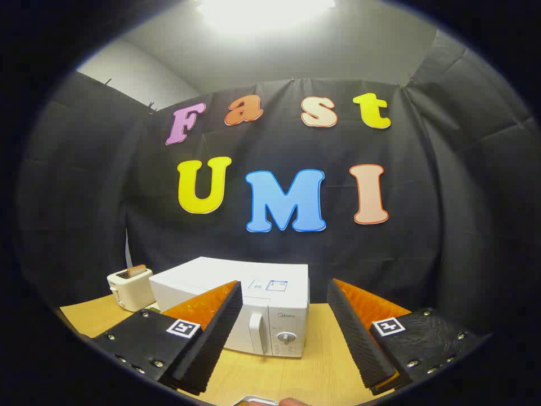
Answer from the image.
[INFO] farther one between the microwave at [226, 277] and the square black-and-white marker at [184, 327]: The microwave
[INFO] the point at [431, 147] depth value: 0.550 m
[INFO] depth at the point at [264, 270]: 0.490 m
